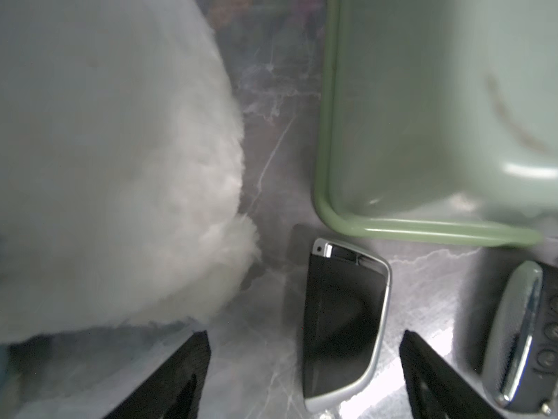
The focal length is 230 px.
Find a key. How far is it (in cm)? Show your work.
Pixel: (342, 326)
Opposite edges: (303, 323), (383, 332)
Span in pixels = sqrt((383 - 303)^2 + (332 - 323)^2) = 81 px
Physical span ≈ 3.8 cm
Depth = focal length * physical span / span in pixels = 230 * 3.8 / 81 = 10.8 cm
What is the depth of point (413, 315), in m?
0.123
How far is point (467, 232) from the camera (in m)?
0.118
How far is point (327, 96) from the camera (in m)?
0.123
